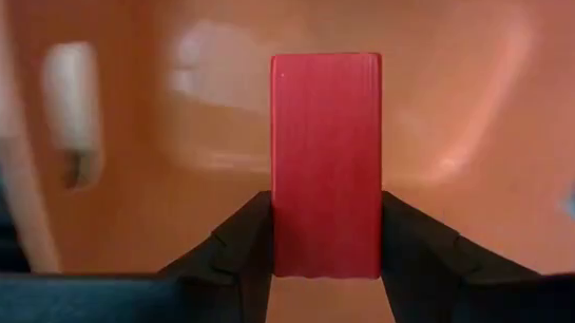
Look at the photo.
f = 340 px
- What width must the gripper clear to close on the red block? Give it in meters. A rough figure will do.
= 0.03
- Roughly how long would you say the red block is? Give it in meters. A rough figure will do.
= 0.06
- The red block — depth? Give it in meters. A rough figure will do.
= 0.08
